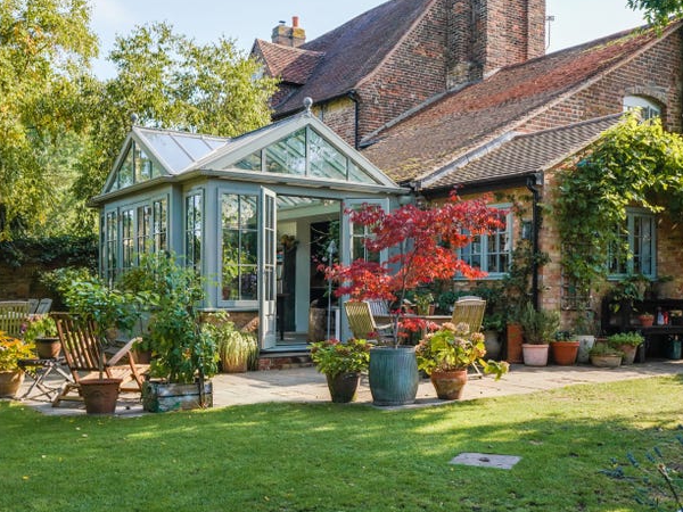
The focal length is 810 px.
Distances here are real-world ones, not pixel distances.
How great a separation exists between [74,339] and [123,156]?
6.72 meters

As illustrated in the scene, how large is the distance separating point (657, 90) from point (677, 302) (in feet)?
17.7

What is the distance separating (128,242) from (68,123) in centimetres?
474

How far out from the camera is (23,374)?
10.1 metres

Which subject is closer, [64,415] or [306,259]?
[64,415]

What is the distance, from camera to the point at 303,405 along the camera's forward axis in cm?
845

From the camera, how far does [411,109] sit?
21.4 metres

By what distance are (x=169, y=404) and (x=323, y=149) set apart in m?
5.89

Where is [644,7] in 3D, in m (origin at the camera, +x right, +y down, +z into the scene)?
(3.76, -3.08, 9.78)

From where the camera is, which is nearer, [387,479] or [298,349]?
[387,479]

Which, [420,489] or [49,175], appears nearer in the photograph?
[420,489]

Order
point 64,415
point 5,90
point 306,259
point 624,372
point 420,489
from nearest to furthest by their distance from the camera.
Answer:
point 420,489, point 64,415, point 624,372, point 5,90, point 306,259

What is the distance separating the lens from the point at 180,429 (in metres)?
7.21

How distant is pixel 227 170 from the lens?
466 inches

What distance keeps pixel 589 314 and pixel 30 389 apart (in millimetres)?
8412

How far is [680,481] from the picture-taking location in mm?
4877

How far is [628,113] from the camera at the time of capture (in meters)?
13.6

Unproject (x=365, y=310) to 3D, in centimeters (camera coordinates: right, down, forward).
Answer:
(33, 70, 1070)

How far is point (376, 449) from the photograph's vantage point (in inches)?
244

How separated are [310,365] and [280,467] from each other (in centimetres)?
674

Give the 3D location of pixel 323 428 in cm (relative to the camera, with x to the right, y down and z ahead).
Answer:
(-15, 149, 712)

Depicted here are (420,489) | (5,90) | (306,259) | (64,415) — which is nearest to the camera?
(420,489)

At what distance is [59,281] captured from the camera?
893cm
